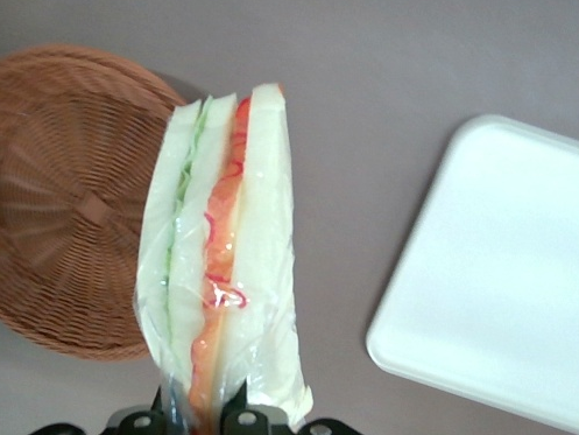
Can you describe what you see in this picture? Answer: I see a plastic-wrapped sandwich at my gripper, with a round brown wicker basket on the left and a white tray on the right, over a grey surface.
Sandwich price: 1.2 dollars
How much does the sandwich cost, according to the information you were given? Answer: The sandwich costs 1.2 dollars.
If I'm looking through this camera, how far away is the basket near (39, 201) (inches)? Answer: ~17.2 in.
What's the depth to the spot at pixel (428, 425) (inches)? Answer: ~19.7 in.
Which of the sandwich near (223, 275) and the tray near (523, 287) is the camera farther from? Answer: The tray.
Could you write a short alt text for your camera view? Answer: A wrapped sandwich at a robot gripper, between a wicker basket and a white tray.
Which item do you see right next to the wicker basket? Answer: The wrapped sandwich is right next to the wicker basket.
